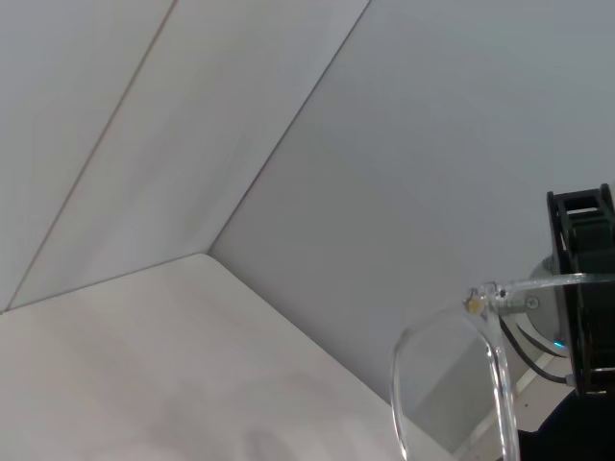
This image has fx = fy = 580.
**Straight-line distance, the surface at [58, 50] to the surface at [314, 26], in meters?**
approximately 0.348 meters

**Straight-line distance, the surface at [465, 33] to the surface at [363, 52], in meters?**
approximately 0.124 meters

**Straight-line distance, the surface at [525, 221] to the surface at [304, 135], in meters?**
approximately 0.300 meters

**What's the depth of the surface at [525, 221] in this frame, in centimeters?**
approximately 72.7 centimeters

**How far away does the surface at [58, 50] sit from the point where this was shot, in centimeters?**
approximately 36.3 centimeters

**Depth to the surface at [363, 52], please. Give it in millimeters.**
approximately 743 millimeters

